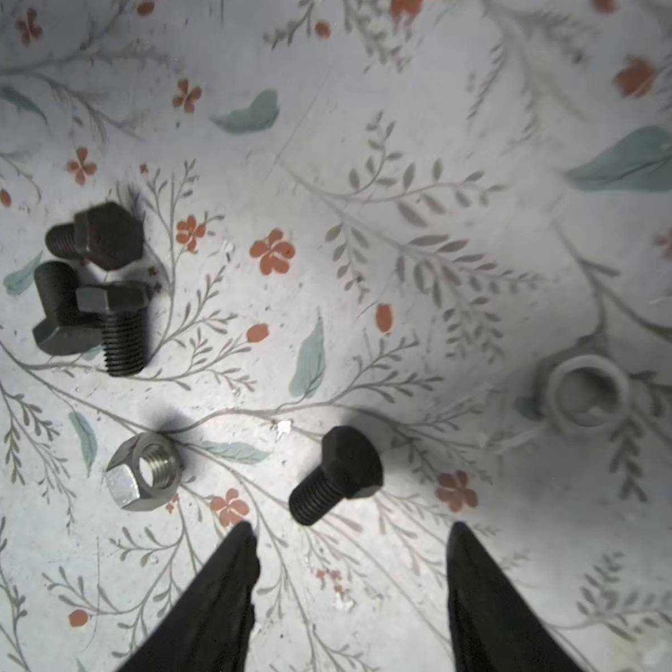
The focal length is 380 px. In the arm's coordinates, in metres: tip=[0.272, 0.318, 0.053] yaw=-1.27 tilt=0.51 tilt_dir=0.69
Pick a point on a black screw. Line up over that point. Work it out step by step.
Black screw: pixel (346, 477)
Where the gripper would land: (363, 499)
Gap right in the image ~ -0.005 m
Gap up in the image ~ 0.007 m
Image right, in the arm's axes = (cos(yaw), sin(yaw)) = (cos(-1.27), sin(-1.27)) = (0.296, -0.955)
Image up, in the arm's axes = (-sin(yaw), cos(yaw)) = (0.955, 0.296)
Move = gap right * image right + gap up * image up = -0.005 * (0.296, -0.955) + 0.007 * (0.955, 0.296) = (0.005, 0.007) m
New position = tip + move = (0.272, 0.318) + (0.005, 0.007) = (0.277, 0.325) m
Length of the move = sqrt(0.005**2 + 0.007**2) = 0.009 m
Lined up before moving (within 0.02 m)? 0.009 < 0.02, so yes
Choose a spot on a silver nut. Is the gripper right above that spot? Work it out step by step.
Silver nut: pixel (155, 463)
Where the gripper would land: (363, 499)
Gap right in the image ~ -0.082 m
Gap up in the image ~ 0.002 m
Image right, in the arm's axes = (cos(yaw), sin(yaw)) = (cos(-1.27), sin(-1.27)) = (0.296, -0.955)
Image up, in the arm's axes = (-sin(yaw), cos(yaw)) = (0.955, 0.296)
Move = gap right * image right + gap up * image up = -0.082 * (0.296, -0.955) + 0.002 * (0.955, 0.296) = (-0.022, 0.079) m
New position = tip + move = (0.272, 0.318) + (-0.022, 0.079) = (0.250, 0.397) m
Length of the move = sqrt((-0.022)**2 + 0.079**2) = 0.082 m
Lined up (within 0.02 m)? 0.082 >= 0.02, so no
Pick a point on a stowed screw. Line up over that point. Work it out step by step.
Stowed screw: pixel (115, 302)
Where the gripper would land: (363, 499)
Gap right in the image ~ -0.090 m
Gap up in the image ~ 0.059 m
Image right, in the arm's axes = (cos(yaw), sin(yaw)) = (cos(-1.27), sin(-1.27)) = (0.296, -0.955)
Image up, in the arm's axes = (-sin(yaw), cos(yaw)) = (0.955, 0.296)
Move = gap right * image right + gap up * image up = -0.090 * (0.296, -0.955) + 0.059 * (0.955, 0.296) = (0.030, 0.103) m
New position = tip + move = (0.272, 0.318) + (0.030, 0.103) = (0.302, 0.421) m
Length of the move = sqrt(0.030**2 + 0.103**2) = 0.107 m
Lined up before moving (within 0.02 m)? 0.107 >= 0.02, so no
